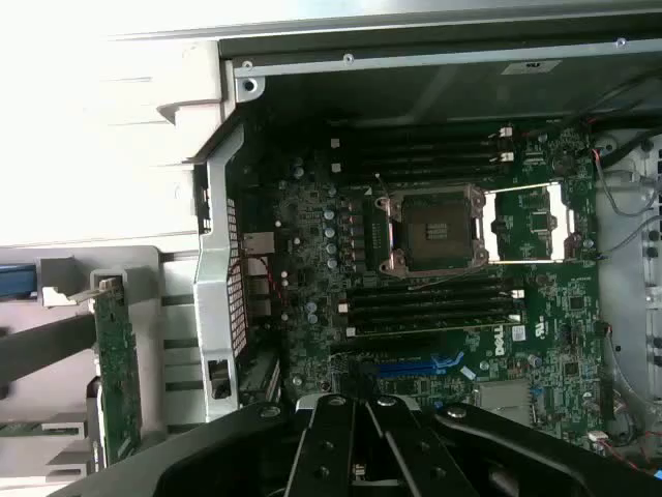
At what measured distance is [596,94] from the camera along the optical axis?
29.8 centimetres

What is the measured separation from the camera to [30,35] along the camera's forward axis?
0.363 meters

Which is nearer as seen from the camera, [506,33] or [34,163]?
[506,33]

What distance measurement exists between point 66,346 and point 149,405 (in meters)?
0.090

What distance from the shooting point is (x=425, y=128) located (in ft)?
1.136

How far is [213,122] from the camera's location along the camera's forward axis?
0.202 m

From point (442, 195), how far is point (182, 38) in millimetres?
270

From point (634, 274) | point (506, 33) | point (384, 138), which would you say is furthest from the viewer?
point (634, 274)

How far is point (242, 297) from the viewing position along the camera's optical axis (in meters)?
0.314

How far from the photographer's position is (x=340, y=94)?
259mm

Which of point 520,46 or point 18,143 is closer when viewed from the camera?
point 520,46

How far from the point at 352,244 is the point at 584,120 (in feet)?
0.754

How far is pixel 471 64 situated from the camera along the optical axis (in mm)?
236

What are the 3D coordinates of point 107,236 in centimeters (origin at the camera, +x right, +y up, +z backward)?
(-20.3, 1.6, -36.9)

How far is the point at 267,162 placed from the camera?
34.9cm

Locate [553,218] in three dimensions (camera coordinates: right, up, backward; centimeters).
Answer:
(17.2, 2.7, -31.0)

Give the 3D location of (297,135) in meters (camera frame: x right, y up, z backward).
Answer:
(-0.028, 0.101, -0.346)

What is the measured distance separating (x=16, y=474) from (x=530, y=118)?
555 mm

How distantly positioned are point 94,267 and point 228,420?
327mm

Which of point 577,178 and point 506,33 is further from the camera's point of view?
point 577,178

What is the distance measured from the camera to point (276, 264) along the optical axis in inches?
13.73

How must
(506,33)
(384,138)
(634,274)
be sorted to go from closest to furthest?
(506,33)
(384,138)
(634,274)

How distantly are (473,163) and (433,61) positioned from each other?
0.163m
